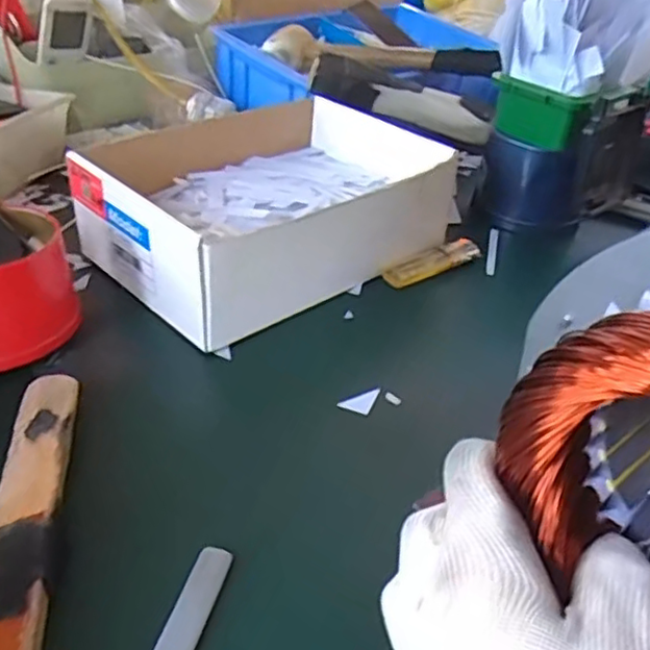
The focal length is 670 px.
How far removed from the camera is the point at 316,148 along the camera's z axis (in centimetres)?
62.8

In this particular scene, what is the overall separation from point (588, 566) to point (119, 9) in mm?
765

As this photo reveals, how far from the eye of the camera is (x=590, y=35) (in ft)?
1.73

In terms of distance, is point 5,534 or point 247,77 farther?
point 247,77

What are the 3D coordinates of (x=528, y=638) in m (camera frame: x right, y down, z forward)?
(0.051, 0.078, 0.168)

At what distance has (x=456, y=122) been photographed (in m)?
0.63

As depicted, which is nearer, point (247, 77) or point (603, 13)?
point (603, 13)

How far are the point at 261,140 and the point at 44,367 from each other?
298 millimetres

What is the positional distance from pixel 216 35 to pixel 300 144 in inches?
7.90

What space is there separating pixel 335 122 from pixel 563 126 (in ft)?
0.63

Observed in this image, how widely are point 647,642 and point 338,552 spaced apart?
242 mm

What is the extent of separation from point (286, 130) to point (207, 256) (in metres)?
0.27

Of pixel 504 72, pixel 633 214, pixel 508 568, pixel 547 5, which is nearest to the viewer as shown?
pixel 508 568

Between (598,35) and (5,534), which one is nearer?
(5,534)

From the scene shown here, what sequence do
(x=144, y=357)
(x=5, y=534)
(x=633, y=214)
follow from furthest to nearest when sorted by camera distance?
(x=633, y=214) → (x=144, y=357) → (x=5, y=534)

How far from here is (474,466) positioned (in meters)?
0.21

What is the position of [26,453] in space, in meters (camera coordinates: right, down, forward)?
(-0.143, 0.062, 0.323)

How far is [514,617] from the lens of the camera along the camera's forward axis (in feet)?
0.57

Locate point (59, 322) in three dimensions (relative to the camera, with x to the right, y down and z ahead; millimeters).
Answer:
(-165, -2, 418)

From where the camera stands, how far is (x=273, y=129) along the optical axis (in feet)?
1.98

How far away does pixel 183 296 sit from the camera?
16.53 inches

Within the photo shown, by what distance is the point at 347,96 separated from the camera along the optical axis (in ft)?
1.97

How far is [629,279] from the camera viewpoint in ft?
0.64
